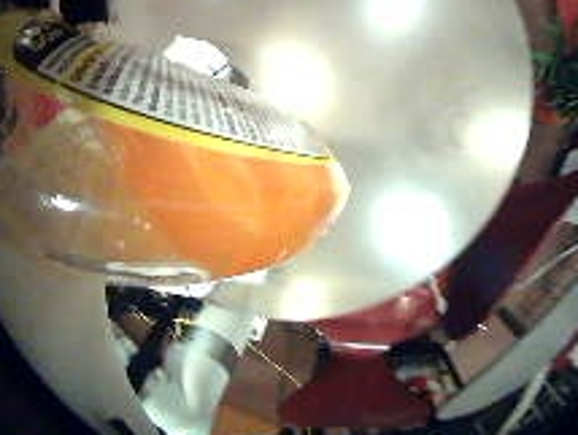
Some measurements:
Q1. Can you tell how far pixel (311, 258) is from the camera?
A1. That's 27.3 centimeters.

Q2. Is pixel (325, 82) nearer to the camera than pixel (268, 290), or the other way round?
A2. Pixel (325, 82).

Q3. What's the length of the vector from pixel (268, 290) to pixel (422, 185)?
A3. 25.1 centimeters

